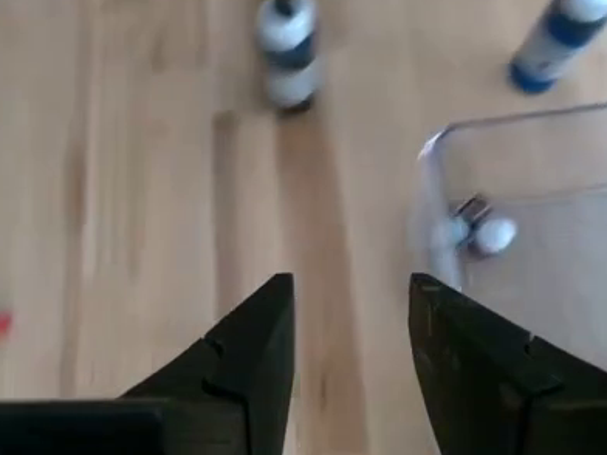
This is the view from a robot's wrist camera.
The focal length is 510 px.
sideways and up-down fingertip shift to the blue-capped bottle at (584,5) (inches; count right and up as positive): +5.7, +2.5
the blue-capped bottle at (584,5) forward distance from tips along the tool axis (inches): 8.1
